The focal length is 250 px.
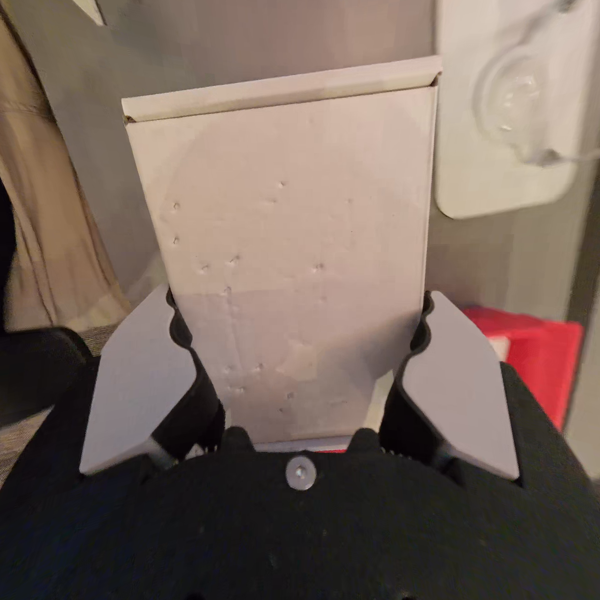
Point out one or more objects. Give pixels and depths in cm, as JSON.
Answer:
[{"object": "closed white mailer box", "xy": [292, 247], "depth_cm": 9.5}, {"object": "grey table", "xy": [247, 35], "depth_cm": 23.0}]

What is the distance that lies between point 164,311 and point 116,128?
0.820ft

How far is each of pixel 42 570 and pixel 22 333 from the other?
0.27m

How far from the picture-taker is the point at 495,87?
25.7 cm

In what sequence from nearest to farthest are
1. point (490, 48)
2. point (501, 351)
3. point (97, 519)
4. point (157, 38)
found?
point (97, 519), point (157, 38), point (490, 48), point (501, 351)

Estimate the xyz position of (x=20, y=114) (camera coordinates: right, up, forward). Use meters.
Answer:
(-0.270, 0.179, 0.243)

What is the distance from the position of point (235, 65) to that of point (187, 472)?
0.32 meters

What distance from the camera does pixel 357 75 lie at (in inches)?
2.96

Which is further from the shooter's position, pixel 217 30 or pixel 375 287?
pixel 217 30

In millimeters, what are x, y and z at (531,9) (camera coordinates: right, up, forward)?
(226, 284, 246)

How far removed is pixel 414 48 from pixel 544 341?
0.33 metres

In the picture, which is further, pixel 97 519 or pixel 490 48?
pixel 490 48

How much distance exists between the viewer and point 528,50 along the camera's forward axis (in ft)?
0.83

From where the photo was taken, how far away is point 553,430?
61 millimetres

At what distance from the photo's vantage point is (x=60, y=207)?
0.868 feet

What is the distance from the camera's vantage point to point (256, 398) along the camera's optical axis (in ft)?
0.40

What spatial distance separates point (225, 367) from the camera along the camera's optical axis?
0.12 m

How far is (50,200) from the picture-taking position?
10.26 inches
